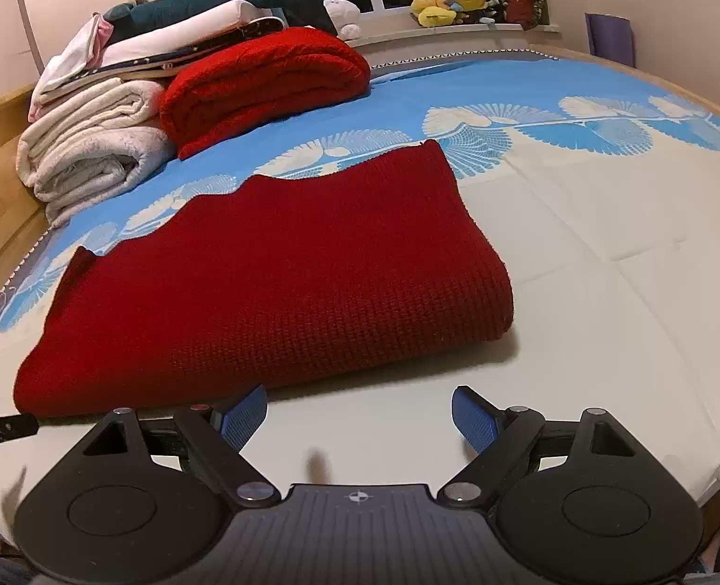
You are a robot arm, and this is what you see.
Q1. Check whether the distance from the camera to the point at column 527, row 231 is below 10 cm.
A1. No

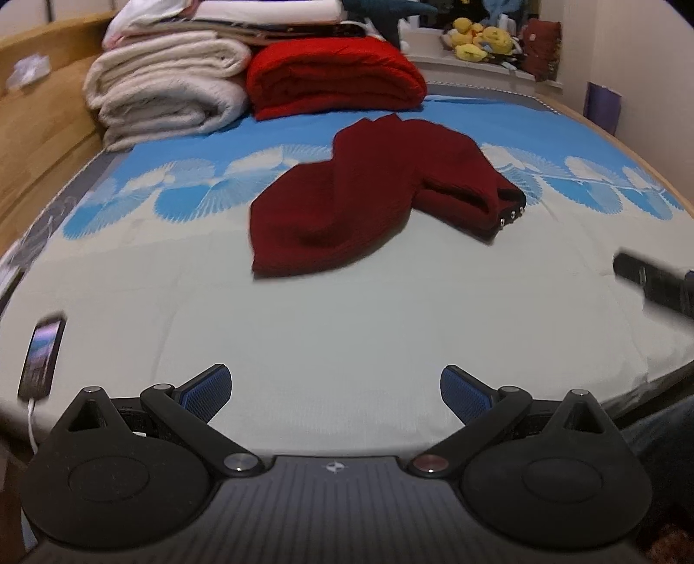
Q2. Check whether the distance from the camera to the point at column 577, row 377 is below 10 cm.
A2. No

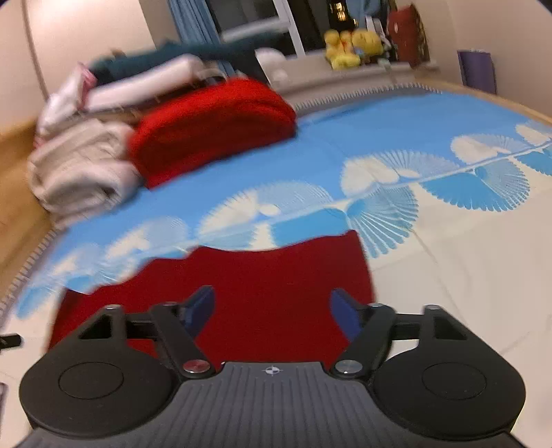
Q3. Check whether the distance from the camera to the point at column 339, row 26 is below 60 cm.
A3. No

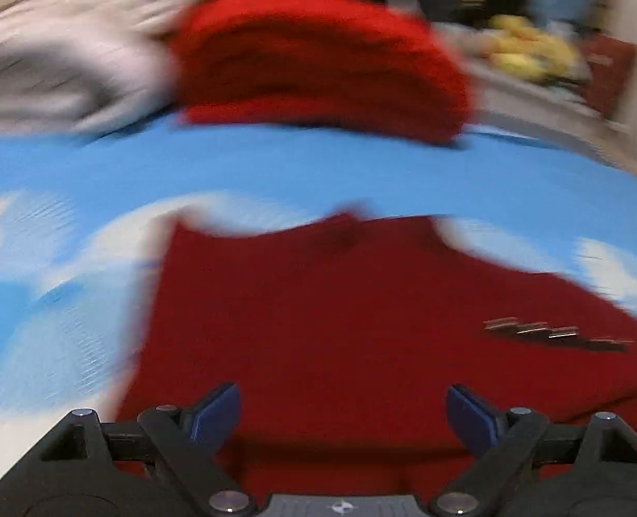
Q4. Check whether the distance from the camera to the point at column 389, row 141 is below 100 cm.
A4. Yes

